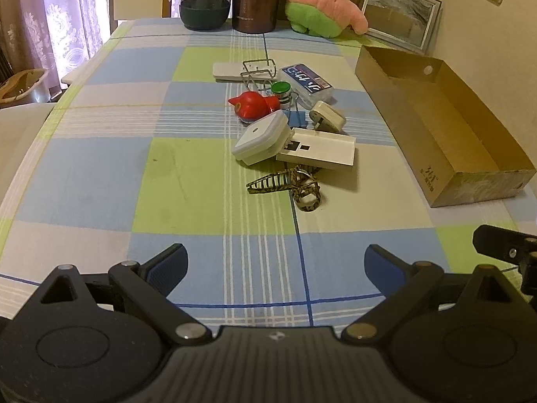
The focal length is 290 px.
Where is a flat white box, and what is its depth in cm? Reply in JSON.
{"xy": [318, 153], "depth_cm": 35.5}
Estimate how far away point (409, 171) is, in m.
0.379
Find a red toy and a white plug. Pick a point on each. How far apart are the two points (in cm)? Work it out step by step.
Red toy: at (252, 105), depth ≈ 38.3 cm
White plug: at (328, 116), depth ≈ 37.9 cm
Difference across the image ≈ 10.2 cm
Depth difference = 38.3 - 37.9 = 0.4 cm
Total distance = √(difference across the image² + depth difference²) = √(10.2² + 0.4²) = 10.2 cm
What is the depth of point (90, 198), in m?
0.290
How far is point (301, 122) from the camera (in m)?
0.409
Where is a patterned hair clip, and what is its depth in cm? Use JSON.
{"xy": [285, 184], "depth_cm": 33.5}
